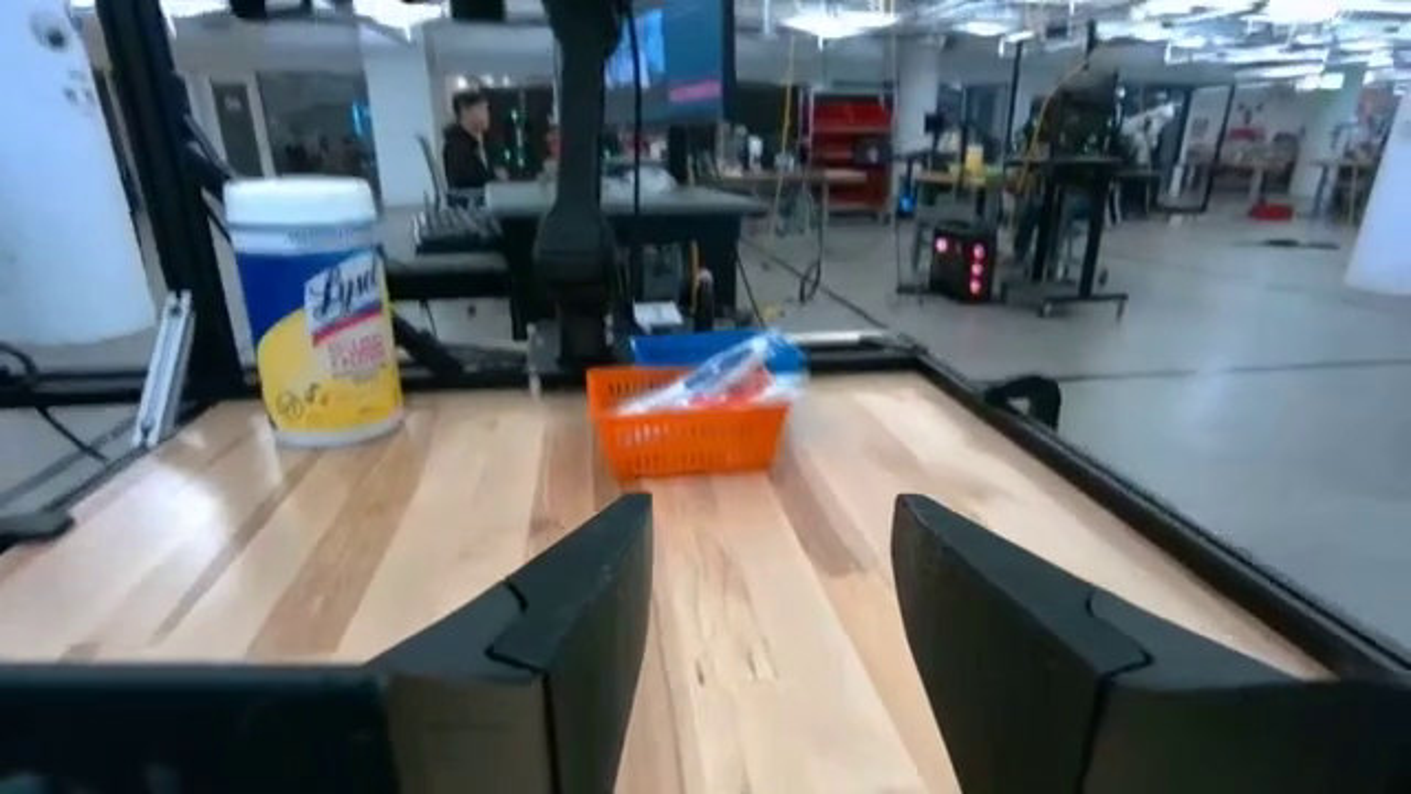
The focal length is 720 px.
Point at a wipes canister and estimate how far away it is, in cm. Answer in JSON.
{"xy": [300, 219], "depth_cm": 53.3}
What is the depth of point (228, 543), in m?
0.452
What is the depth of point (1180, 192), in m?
5.224
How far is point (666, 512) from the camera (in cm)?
49.2
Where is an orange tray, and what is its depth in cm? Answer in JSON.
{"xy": [702, 440], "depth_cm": 52.5}
